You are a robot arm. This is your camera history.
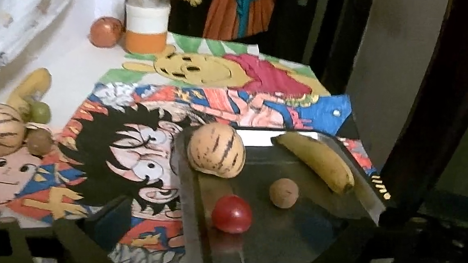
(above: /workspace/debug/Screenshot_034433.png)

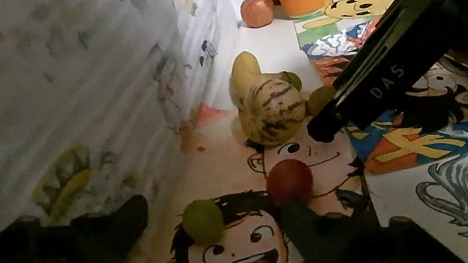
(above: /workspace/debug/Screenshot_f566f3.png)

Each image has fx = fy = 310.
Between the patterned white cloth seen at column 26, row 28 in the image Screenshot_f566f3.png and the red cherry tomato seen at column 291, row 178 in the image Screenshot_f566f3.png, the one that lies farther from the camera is the red cherry tomato.
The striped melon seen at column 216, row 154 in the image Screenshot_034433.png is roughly 5.4cm across.
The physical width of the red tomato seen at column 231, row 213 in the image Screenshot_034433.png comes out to 3.2cm.
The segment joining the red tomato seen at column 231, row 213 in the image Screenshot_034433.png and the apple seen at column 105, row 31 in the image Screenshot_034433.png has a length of 45.8cm.
